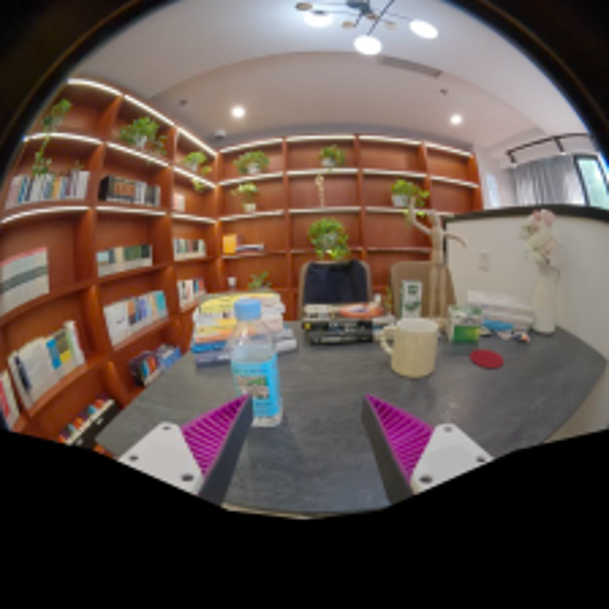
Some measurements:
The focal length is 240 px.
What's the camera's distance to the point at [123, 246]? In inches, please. It's 53.4 in away.
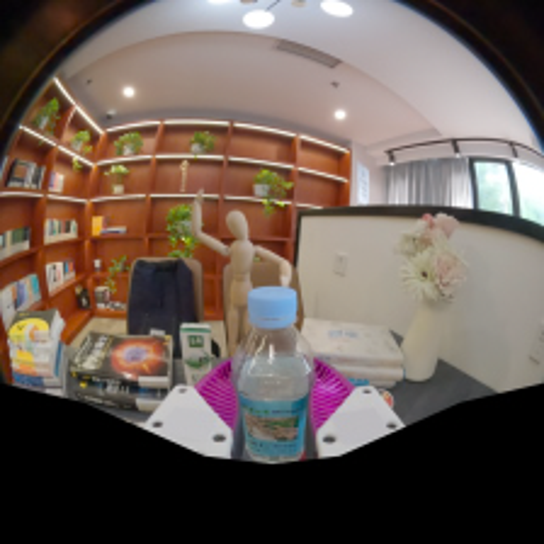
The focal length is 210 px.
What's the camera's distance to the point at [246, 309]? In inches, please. It's 13.1 in away.
